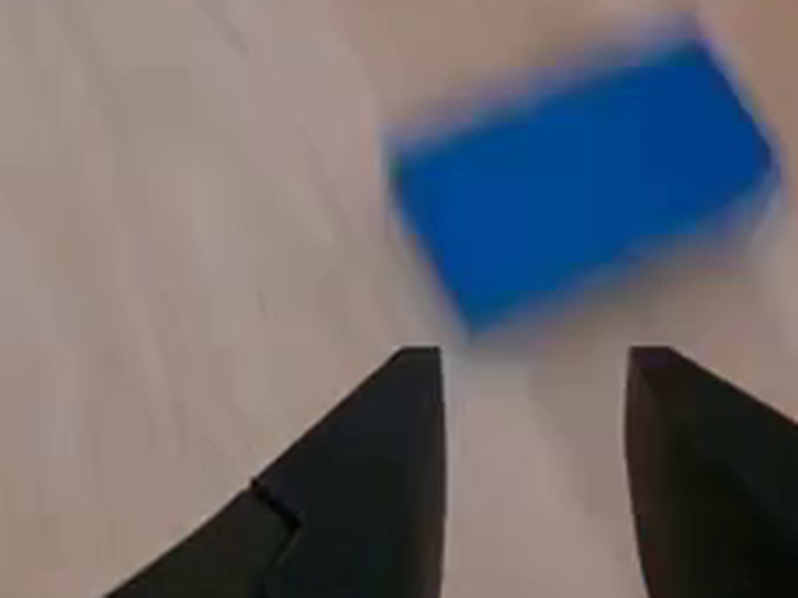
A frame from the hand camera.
Actual length of the plain blue block at [582, 173], please. Report lengths in m. A rough figure will do. Answer in a sentence. The object referred to as the plain blue block at [582, 173] is roughly 0.06 meters long.
To pick up the plain blue block at [582, 173], how wide is it across in m? A rough figure will do. Answer in a sentence. The estimated width of the plain blue block at [582, 173] is 0.04 meters.
camera to the plain blue block at [582, 173] distance pls
Report lengths in m. A rough figure will do. Answer in a sentence. The camera is separated from the plain blue block at [582, 173] by 0.19 meters.
